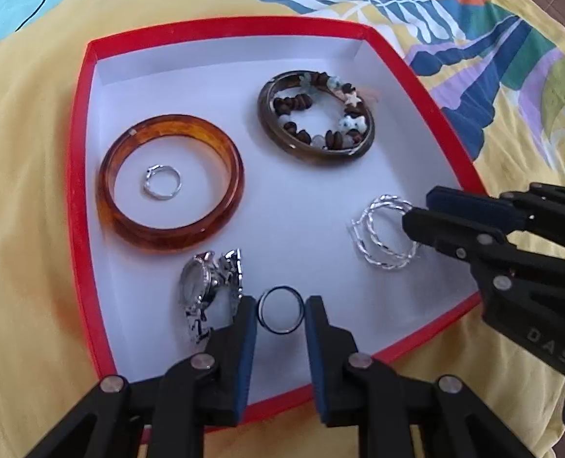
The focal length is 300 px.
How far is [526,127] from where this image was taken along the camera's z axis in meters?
0.272

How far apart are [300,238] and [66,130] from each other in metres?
0.148

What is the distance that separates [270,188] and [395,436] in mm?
127

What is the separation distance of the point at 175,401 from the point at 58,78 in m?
0.212

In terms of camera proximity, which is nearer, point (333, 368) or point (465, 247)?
point (333, 368)

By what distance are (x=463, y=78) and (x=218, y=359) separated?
36.0 cm

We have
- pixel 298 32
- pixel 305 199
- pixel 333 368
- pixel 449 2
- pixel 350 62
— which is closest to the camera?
pixel 333 368

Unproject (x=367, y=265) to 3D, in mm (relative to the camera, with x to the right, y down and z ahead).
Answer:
(45, 19, 151)

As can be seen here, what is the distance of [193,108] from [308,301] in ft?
0.417

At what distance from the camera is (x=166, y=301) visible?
0.120 m

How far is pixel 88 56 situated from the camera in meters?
0.123

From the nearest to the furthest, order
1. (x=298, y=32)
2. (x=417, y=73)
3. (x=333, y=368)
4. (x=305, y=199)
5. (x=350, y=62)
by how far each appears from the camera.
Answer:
(x=333, y=368)
(x=305, y=199)
(x=298, y=32)
(x=350, y=62)
(x=417, y=73)

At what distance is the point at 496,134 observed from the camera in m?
0.236

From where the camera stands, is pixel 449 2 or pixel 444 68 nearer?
pixel 444 68

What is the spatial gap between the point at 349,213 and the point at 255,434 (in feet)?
0.395

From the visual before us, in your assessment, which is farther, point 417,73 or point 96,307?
point 417,73

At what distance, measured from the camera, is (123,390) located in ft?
0.209

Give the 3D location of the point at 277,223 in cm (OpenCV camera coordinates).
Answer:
(-0.3, -0.3, 14.8)

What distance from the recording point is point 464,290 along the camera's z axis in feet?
0.517

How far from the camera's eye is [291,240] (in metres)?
0.146

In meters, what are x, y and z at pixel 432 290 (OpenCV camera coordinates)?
(0.087, 0.036, 0.155)

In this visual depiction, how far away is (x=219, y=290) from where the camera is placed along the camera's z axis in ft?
0.407

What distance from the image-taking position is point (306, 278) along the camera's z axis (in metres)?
0.141
